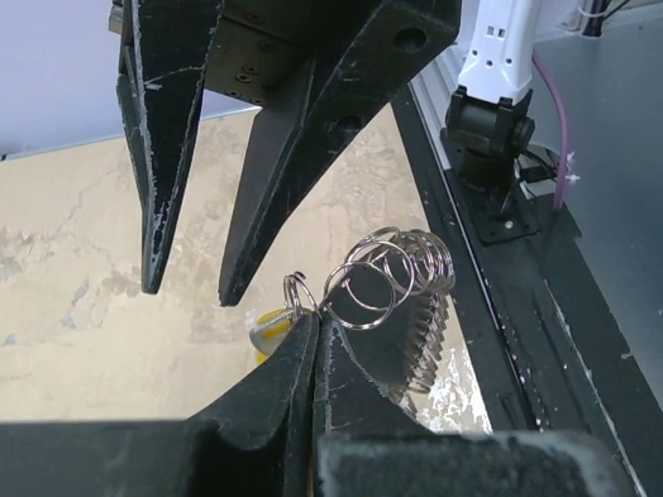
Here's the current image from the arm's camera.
Question: The surface at (623, 462) is how far from the camera (mm)?
Answer: 417 millimeters

Question: Find the distance between the surface at (505, 364) and the camera. Give it in mm.
Answer: 492 millimeters

Question: What's the depth to the surface at (347, 116) (mm)?
Answer: 142 millimeters

Question: Which of the surface at (200, 225) and the surface at (530, 340) is the camera farther from?
Answer: the surface at (200, 225)

